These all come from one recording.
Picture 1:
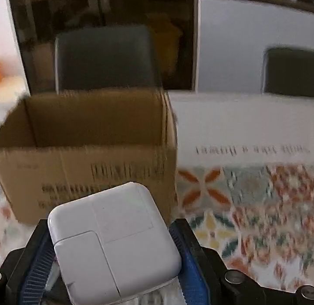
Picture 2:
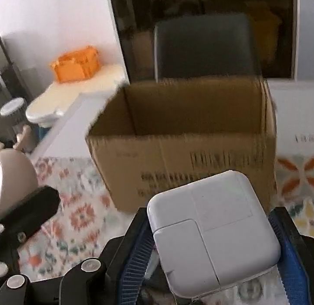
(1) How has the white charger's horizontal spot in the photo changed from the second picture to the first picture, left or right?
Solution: Left
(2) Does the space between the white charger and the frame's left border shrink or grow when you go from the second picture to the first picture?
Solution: Shrink
